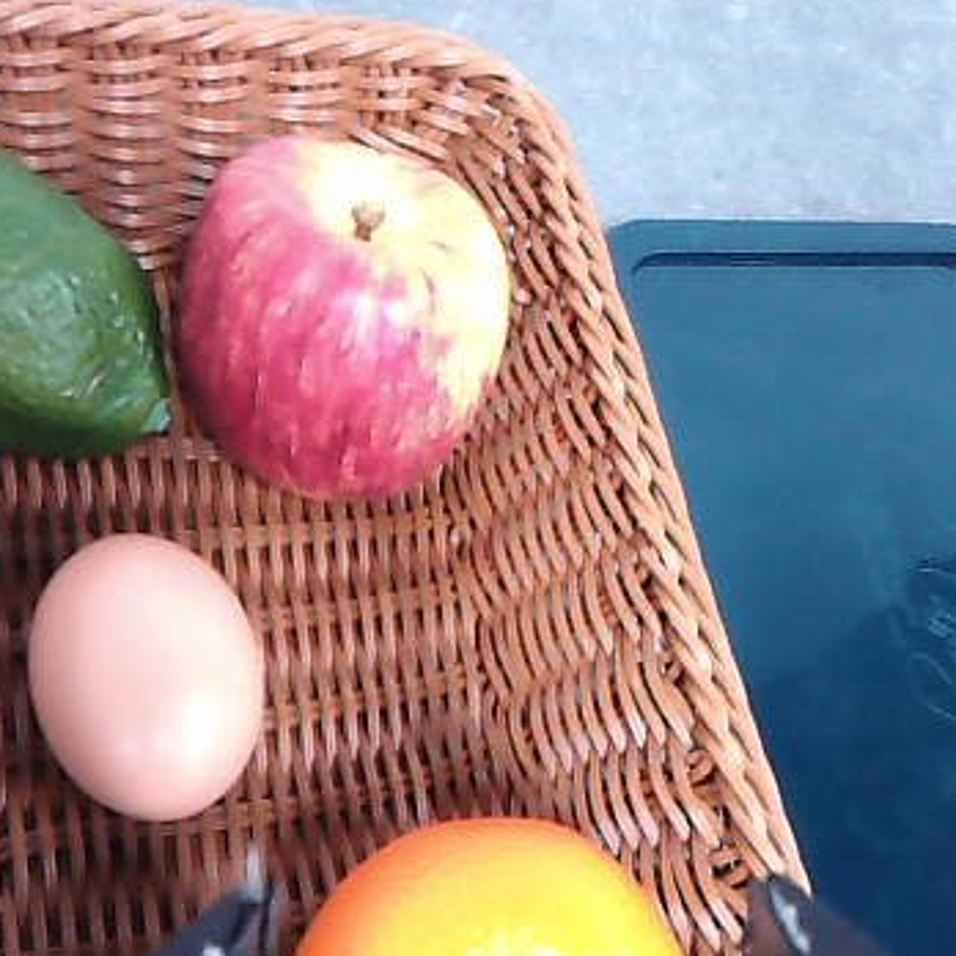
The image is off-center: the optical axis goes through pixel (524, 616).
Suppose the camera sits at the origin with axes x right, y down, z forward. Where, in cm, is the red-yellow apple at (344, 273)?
(-3.5, -6.8, 24.7)
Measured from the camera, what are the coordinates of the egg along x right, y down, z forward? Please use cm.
(-7.3, 0.5, 23.9)
